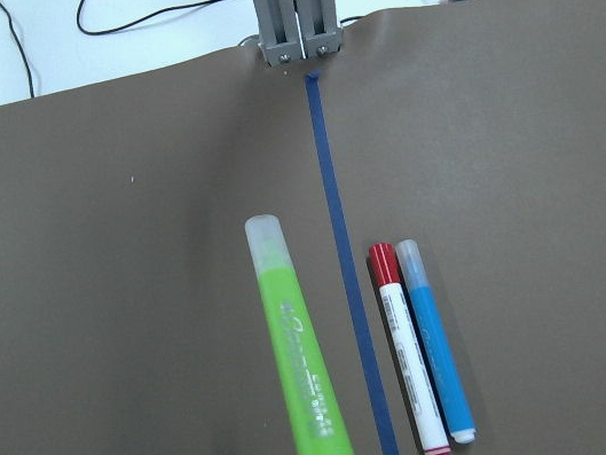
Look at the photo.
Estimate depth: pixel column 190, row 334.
approximately 38.0 centimetres
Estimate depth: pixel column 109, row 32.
approximately 66.4 centimetres
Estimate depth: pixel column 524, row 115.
approximately 41.9 centimetres
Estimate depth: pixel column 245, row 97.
approximately 45.8 centimetres
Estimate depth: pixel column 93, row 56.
approximately 65.2 centimetres
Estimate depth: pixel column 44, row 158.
approximately 46.1 centimetres
